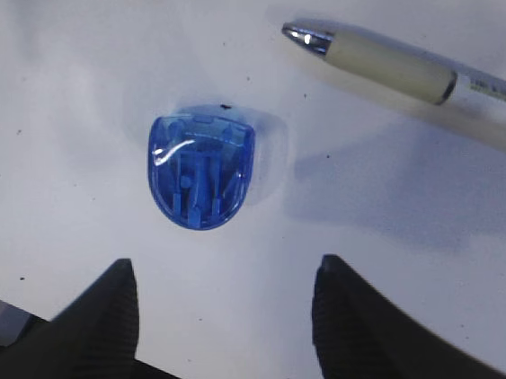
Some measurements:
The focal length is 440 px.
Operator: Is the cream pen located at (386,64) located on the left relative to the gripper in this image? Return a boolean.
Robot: False
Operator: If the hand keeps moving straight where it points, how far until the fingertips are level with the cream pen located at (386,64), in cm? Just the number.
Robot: 4.0
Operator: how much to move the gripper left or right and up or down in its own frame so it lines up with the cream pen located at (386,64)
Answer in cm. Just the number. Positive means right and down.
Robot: 5.2, -4.8
